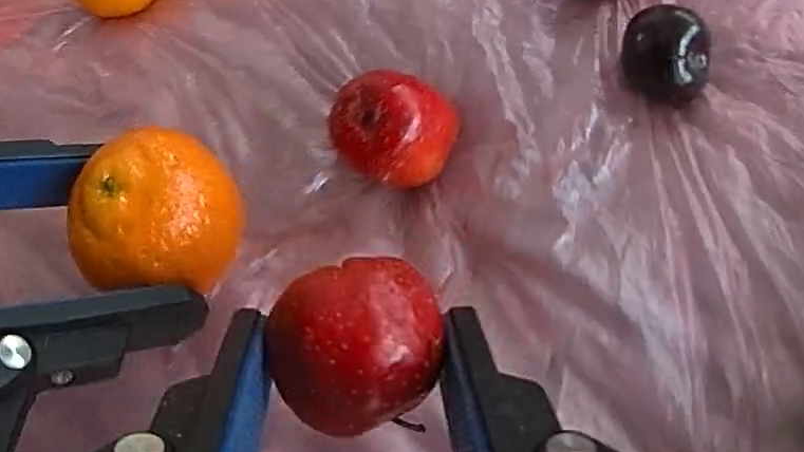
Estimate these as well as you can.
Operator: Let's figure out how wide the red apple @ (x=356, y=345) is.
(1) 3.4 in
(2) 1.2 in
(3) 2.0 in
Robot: 2
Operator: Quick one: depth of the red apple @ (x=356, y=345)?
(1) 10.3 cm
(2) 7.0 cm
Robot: 1
